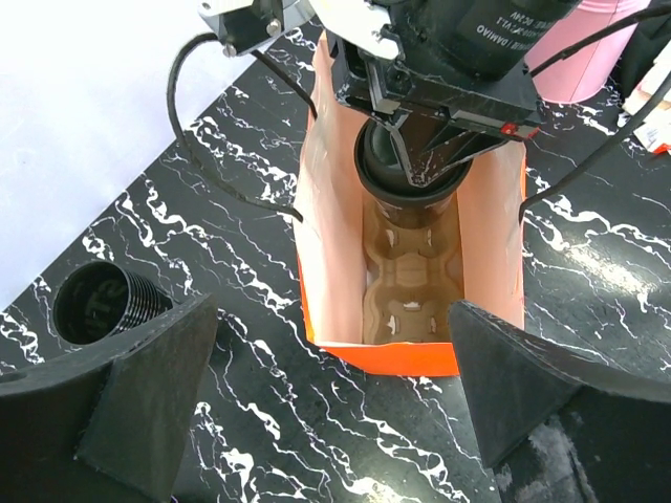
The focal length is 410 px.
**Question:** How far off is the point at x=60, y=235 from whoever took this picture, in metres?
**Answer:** 0.588

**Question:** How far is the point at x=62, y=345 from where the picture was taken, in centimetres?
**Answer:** 55.4

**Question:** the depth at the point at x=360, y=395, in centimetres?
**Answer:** 45.7

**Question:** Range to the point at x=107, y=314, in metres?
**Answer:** 0.468

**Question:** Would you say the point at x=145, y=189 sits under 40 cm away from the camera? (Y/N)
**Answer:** N.

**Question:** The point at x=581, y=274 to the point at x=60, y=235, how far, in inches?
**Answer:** 27.2

